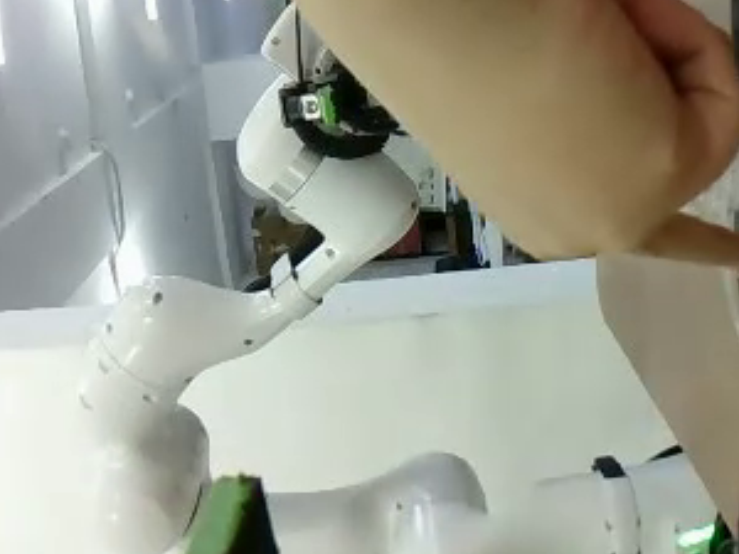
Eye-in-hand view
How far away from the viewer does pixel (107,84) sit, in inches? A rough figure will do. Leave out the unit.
138

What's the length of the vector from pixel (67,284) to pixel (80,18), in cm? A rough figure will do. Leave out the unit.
102

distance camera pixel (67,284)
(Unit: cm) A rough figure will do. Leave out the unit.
307

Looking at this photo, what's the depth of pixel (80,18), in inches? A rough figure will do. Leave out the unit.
127

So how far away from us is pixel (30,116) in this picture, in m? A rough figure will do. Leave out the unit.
2.87

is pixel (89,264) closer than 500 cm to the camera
yes

